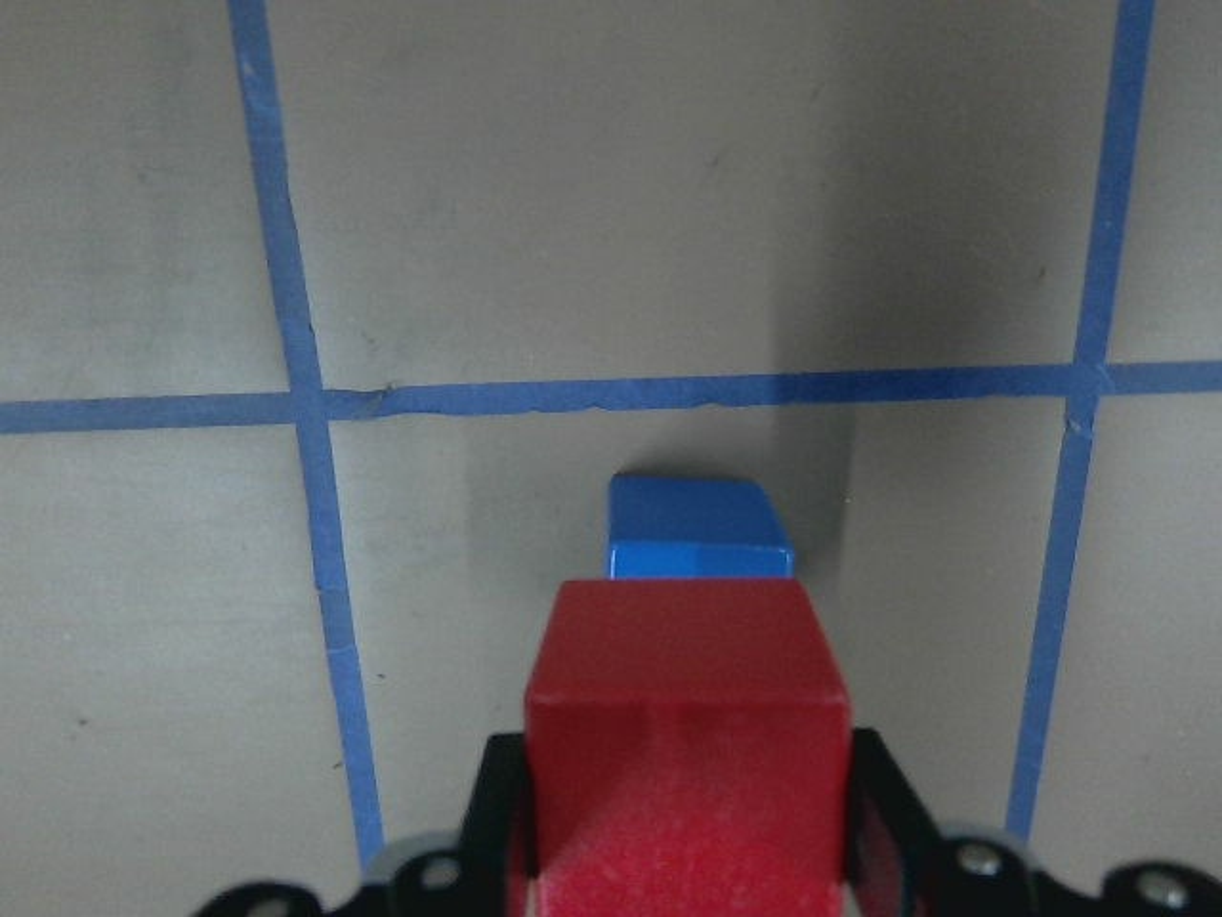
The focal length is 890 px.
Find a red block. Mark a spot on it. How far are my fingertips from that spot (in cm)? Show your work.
Where the fingertips would meet: pixel (680, 778), depth ≈ 16.0 cm
Red block: pixel (690, 725), depth ≈ 13.9 cm
Forward = object depth − fingertip depth = 13.9 − 16.0 = -2.1 cm
Right of the fingertips ≈ 0.0 cm
Down from the fingertips ≈ -1.6 cm
Straight-line distance = √(forward² + right² + down²) = √((-2.1)² + 0.0² + (-1.6)²) = 2.6 cm
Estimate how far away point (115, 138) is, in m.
0.244
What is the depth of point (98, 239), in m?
0.253
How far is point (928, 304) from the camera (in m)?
0.264
